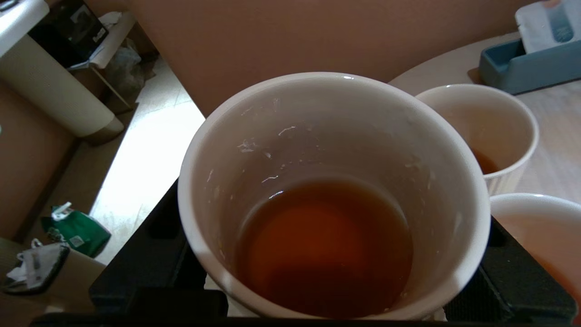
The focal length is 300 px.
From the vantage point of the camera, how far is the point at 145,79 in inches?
91.32

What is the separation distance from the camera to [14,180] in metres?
1.55

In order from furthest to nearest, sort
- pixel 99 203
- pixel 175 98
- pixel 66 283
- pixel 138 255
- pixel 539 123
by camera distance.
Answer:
pixel 175 98 > pixel 99 203 > pixel 66 283 > pixel 539 123 > pixel 138 255

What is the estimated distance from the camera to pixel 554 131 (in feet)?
0.99

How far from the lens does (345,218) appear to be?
103 mm

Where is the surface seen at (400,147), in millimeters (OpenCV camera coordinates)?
(33, -6, 87)

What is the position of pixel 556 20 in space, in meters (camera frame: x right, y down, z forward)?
(0.308, -0.168, 0.335)

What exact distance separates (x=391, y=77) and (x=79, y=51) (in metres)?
1.96

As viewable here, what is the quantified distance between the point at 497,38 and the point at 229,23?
0.37 metres

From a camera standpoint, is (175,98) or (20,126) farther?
(175,98)

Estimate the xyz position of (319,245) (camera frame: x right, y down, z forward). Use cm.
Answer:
(1.0, 2.6, 9.9)

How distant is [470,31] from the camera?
1.317 ft

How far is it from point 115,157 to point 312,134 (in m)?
2.02

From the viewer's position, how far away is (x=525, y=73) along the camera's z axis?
12.69 inches

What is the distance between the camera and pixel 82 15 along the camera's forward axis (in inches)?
70.94

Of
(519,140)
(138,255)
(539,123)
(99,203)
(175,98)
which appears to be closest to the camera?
(138,255)

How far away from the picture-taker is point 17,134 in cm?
158.9

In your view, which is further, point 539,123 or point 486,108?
point 539,123

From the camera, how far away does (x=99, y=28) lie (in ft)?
6.28

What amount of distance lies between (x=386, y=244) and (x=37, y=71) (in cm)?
202.8

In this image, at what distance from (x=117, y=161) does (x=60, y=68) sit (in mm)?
581

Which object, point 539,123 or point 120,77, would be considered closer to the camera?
point 539,123

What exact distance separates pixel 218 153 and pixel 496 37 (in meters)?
0.49
